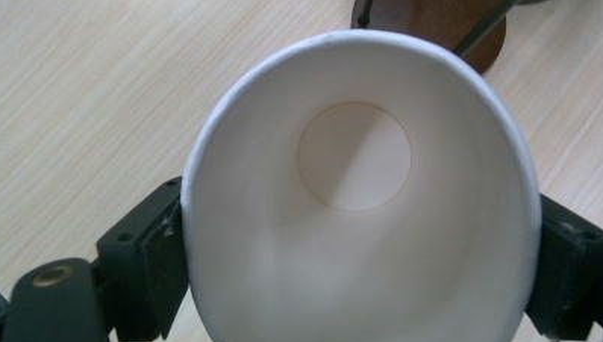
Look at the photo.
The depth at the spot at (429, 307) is 3.5 in.
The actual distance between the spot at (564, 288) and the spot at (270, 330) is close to 2.6 in.
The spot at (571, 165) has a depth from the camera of 8.6 in.
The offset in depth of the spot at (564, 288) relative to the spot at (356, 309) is -1.4 in.
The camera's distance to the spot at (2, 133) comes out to 9.8 in.
